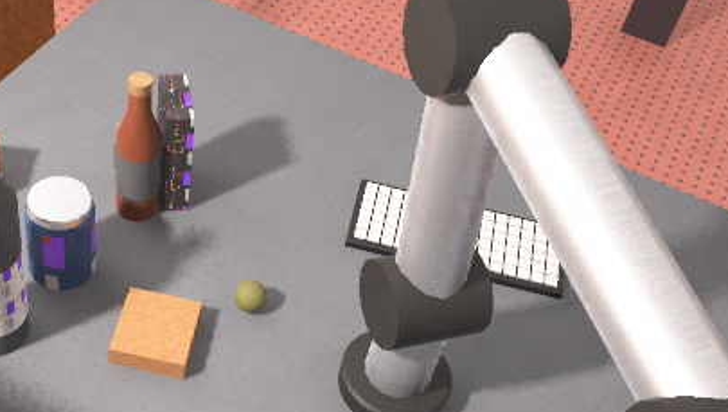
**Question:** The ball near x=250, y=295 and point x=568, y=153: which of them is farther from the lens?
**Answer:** The ball near x=250, y=295.

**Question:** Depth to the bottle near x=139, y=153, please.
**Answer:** 1.35 metres.

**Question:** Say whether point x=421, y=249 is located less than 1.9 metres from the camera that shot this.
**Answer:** Yep.

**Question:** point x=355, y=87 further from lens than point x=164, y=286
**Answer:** Yep.

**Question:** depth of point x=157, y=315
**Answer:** 1.30 metres.

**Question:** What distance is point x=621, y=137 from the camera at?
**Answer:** 2.80 metres.

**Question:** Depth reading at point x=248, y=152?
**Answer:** 1.58 metres.

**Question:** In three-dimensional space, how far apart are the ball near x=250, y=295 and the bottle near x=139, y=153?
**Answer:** 0.24 metres.

